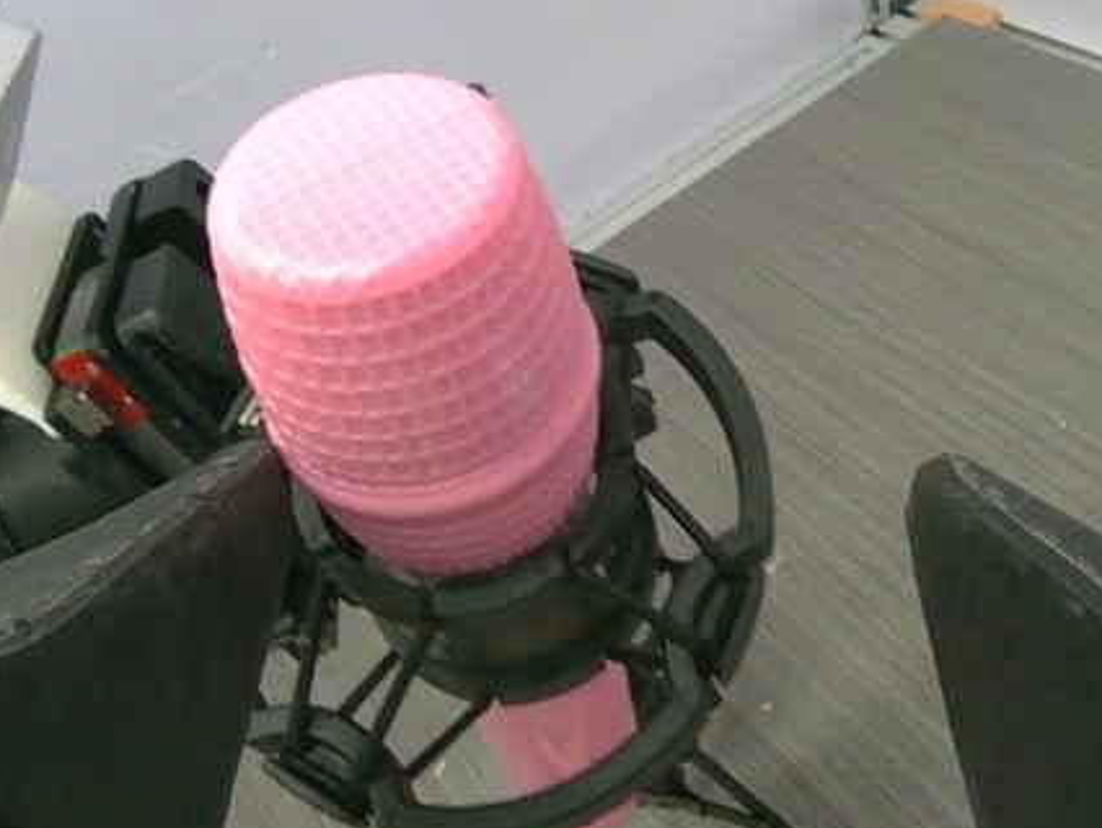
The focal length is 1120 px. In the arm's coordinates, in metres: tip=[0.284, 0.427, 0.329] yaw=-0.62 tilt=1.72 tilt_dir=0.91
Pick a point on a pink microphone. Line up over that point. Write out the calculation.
Pink microphone: pixel (415, 327)
Where the gripper would land: (595, 478)
Offset right in the picture ≈ -0.010 m
Offset up in the picture ≈ -0.012 m (as if seen from straight overhead; perspective puts the point's pixel above the landing spot)
Picture right, in the arm's axes = (cos(yaw), sin(yaw)) = (cos(-0.62), sin(-0.62)) = (0.814, -0.581)
Picture up, in the arm's axes = (-sin(yaw), cos(yaw)) = (0.581, 0.814)
Move = offset right × picture right + offset up × picture up = -0.010 × (0.814, -0.581) + (-0.012) × (0.581, 0.814) = (-0.015, -0.004) m
Goal = tip + move = (0.284, 0.427) + (-0.015, -0.004) = (0.269, 0.423) m
Distance to move = √((-0.015)² + (-0.004)²) = 0.016 m
Lined up already (within 0.02 m)? 0.016 < 0.02, so yes
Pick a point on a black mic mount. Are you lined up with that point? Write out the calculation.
Black mic mount: pixel (513, 632)
Where the gripper would land: (595, 478)
Offset right in the picture ≈ -0.020 m
Offset up in the picture ≈ -0.003 m
Picture right, in the arm's axes = (cos(yaw), sin(yaw)) = (cos(-0.62), sin(-0.62)) = (0.814, -0.581)
Picture up, in the arm's axes = (-sin(yaw), cos(yaw)) = (0.581, 0.814)
Move = offset right × picture right + offset up × picture up = -0.020 × (0.814, -0.581) + (-0.003) × (0.581, 0.814) = (-0.018, 0.009) m
Goal = tip + move = (0.284, 0.427) + (-0.018, 0.009) = (0.266, 0.436) m
Distance to move = √((-0.018)² + 0.009²) = 0.02012 m
Lined up (within 0.02 m)? 0.02012 ≥ 0.02, so no
